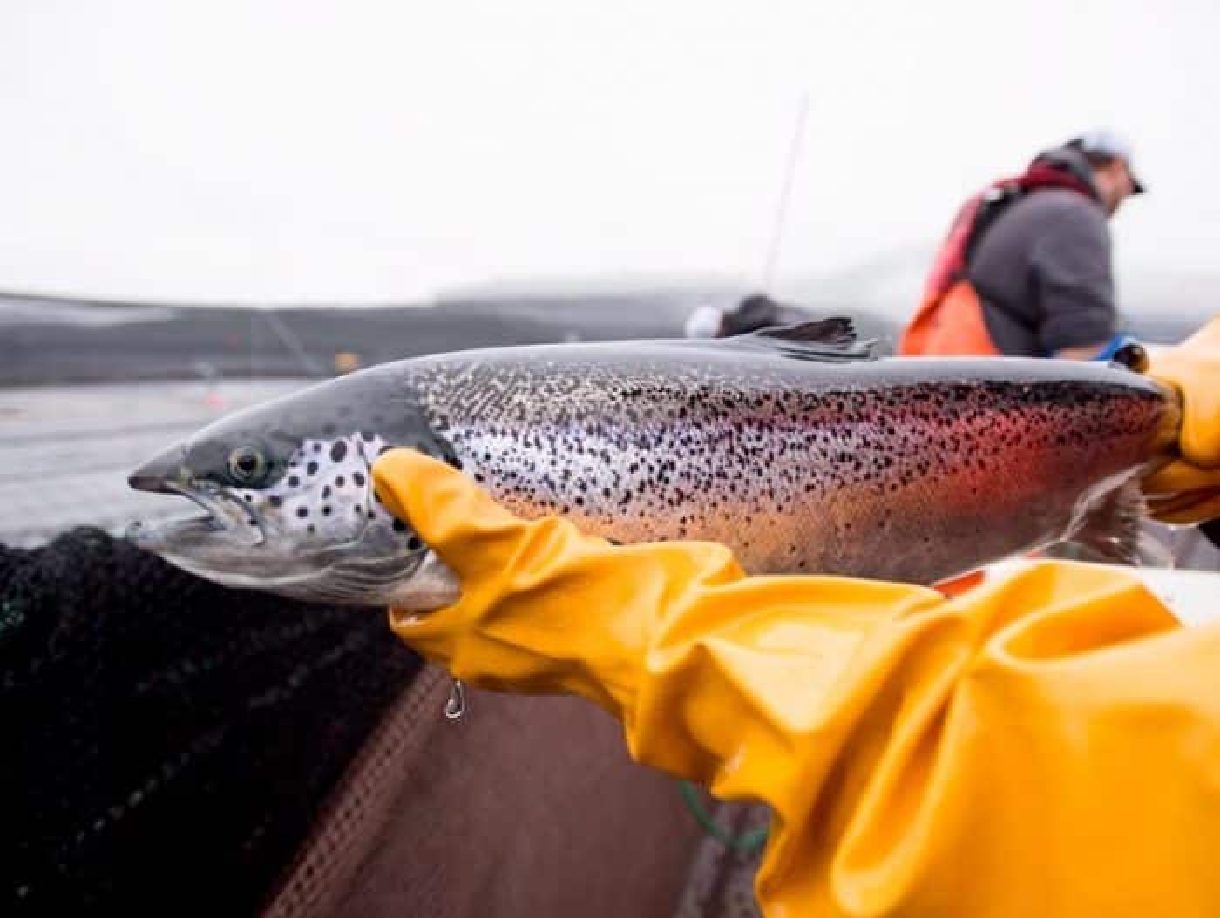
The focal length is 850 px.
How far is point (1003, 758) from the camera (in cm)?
82.2
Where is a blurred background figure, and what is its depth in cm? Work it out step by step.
Pixel: (1030, 260)
Opposite edges: (947, 354), (1128, 141)
Size in pixels = √((1128 − 947)² + (354 − 141)²) = 280 px
True size ≈ 81.2 cm
Distance from the camera = focal length × true size / size in pixels = 850 × 81.2 / 280 = 246.5 cm
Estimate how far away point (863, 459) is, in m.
1.42
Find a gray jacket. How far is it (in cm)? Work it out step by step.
Pixel: (1048, 269)
Opposite edges: (1034, 356), (1065, 148)
Size in pixels = √((1065 − 1034)² + (356 − 148)²) = 210 px
True size ≈ 58.7 cm
Distance from the camera = focal length × true size / size in pixels = 850 × 58.7 / 210 = 237.6 cm
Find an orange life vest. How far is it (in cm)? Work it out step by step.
Pixel: (948, 277)
Opposite edges: (922, 354), (1034, 162)
Size in pixels = √((1034 − 922)² + (354 − 162)²) = 222 px
True size ≈ 67.0 cm
Distance from the camera = focal length × true size / size in pixels = 850 × 67.0 / 222 = 256.5 cm
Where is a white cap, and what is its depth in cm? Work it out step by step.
Pixel: (1107, 148)
Opposite edges: (1084, 133), (1144, 189)
Size in pixels = √((1144 − 1084)² + (189 − 133)²) = 82 px
True size ≈ 25.0 cm
Distance from the camera = focal length × true size / size in pixels = 850 × 25.0 / 82 = 259.1 cm
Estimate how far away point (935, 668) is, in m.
0.88
